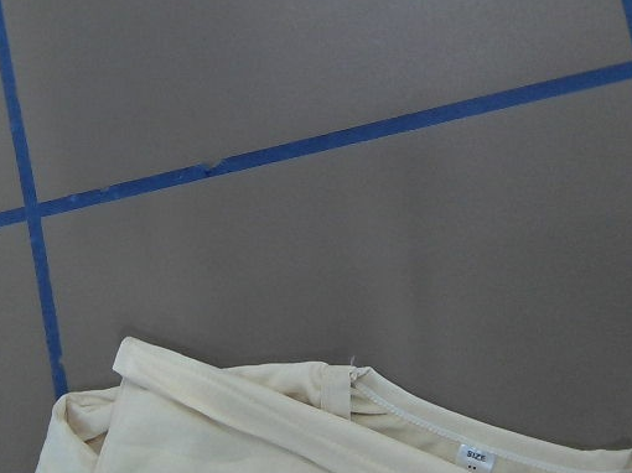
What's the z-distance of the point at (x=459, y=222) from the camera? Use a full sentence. In camera coordinates, the point at (x=459, y=222) has a depth of 34.5 cm.
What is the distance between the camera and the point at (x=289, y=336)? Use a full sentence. In this image, the depth of the point at (x=289, y=336) is roughly 35.3 cm.
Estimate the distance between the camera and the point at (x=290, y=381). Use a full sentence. Measured from the camera, the point at (x=290, y=381) is 35.0 cm away.
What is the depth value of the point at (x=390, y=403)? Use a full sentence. By my estimate, the point at (x=390, y=403) is 34.2 cm from the camera.
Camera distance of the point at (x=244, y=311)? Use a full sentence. The depth of the point at (x=244, y=311) is 35.7 cm.
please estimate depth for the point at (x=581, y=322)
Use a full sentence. Seen from the camera, the point at (x=581, y=322) lies at a depth of 33.3 cm.
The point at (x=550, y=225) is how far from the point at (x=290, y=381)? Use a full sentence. The direct distance between the point at (x=290, y=381) and the point at (x=550, y=225) works out to 17.9 cm.
